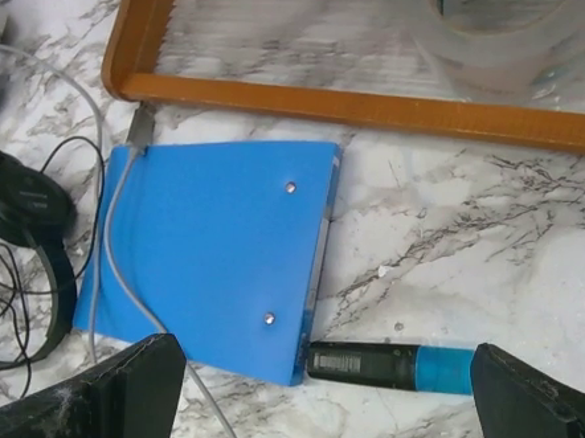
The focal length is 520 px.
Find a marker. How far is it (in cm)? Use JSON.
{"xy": [389, 364], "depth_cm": 30.9}
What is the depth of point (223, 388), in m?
0.37
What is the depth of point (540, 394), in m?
0.10
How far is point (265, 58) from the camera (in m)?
0.39
